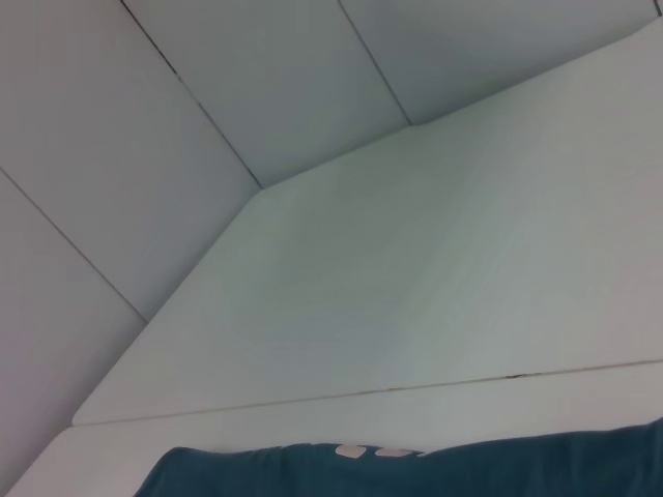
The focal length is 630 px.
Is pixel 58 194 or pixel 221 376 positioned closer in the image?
pixel 221 376

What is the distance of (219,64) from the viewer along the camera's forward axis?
1139 millimetres

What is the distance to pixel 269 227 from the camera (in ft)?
3.542

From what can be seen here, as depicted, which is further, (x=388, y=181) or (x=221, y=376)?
(x=388, y=181)

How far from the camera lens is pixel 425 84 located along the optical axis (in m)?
0.996

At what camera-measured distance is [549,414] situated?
0.419 m

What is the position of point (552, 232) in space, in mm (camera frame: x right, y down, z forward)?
(197, -18, 579)

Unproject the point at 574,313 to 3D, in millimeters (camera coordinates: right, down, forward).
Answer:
(180, 47, 480)

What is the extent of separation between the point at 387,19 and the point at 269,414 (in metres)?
0.626

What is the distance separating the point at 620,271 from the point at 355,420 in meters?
0.243

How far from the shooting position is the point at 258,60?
1097 mm

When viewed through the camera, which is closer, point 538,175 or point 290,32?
point 538,175

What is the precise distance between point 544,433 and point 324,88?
0.793 meters

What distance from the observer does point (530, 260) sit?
1.852ft

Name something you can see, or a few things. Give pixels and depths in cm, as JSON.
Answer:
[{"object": "pale panelled wall", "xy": [239, 93], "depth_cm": 116.5}]

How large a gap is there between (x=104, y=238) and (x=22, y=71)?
0.938 feet

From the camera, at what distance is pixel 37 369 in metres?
0.942

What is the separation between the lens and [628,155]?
608mm
